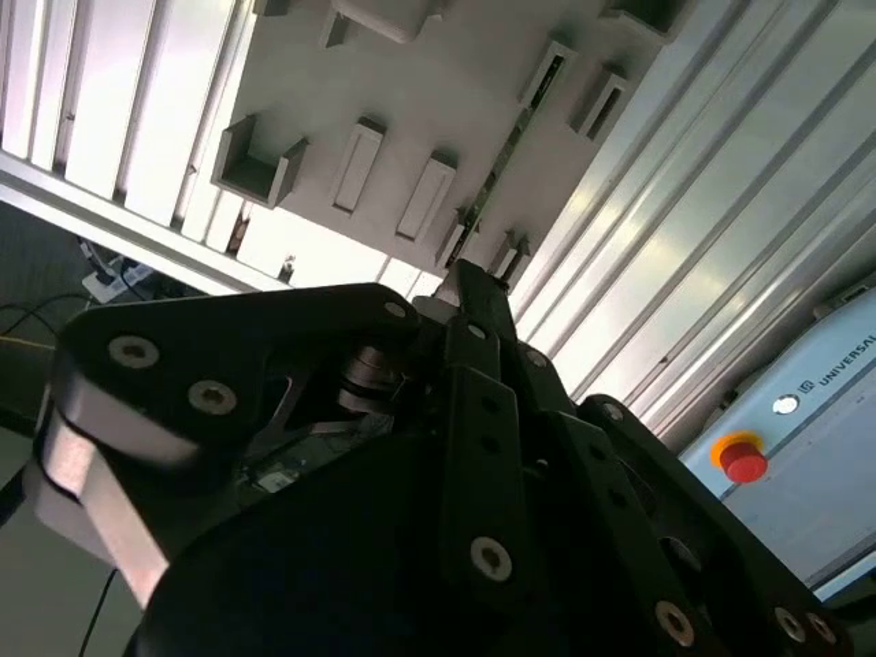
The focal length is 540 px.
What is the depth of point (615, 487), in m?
0.09
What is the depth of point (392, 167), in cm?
33.2
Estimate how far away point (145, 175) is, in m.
0.35
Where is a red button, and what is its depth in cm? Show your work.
Location: (743, 464)
Edges: (730, 446), (756, 479)
Size in pixels = √((756 - 730)² + (479 - 446)²) = 42 px
Actual size ≈ 2.9 cm
Distance = focal length × actual size / size in pixels = 540 × 2.9 / 42 = 37.3 cm
